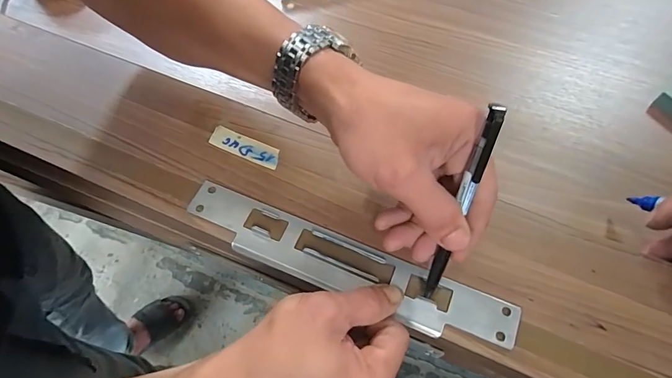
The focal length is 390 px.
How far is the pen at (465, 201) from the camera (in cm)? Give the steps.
Opposite edges: (499, 104), (425, 298)
Actual size across the view: about 13.1 cm
Size in pixels = sqrt((499 - 425)^2 + (298 - 104)^2) = 208 px
Distance = focal length * actual size / size in pixels = 390 * 13.1 / 208 = 24.6 cm
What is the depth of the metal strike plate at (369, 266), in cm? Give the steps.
Opposite edges: (187, 205), (517, 338)
Actual size across the view: about 26.1 cm
Size in pixels = sqrt((517 - 187)^2 + (338 - 205)^2) = 356 px
Distance = focal length * actual size / size in pixels = 390 * 26.1 / 356 = 28.6 cm
